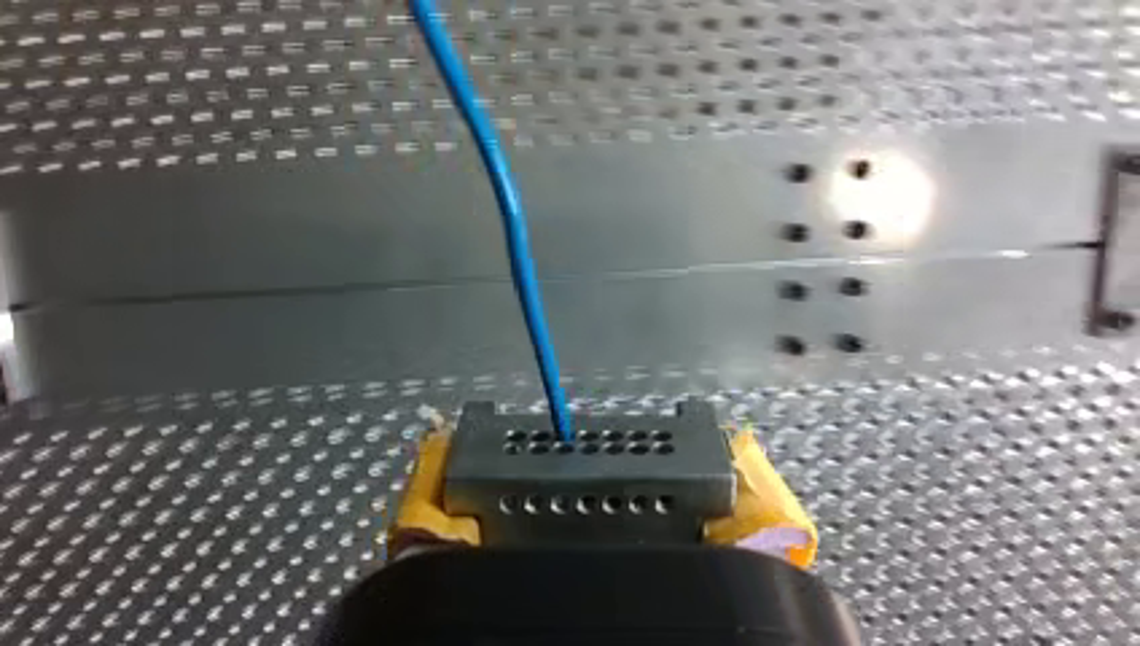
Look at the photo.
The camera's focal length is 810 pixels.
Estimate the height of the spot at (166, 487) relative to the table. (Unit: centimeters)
~0.0cm

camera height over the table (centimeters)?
~42.1cm

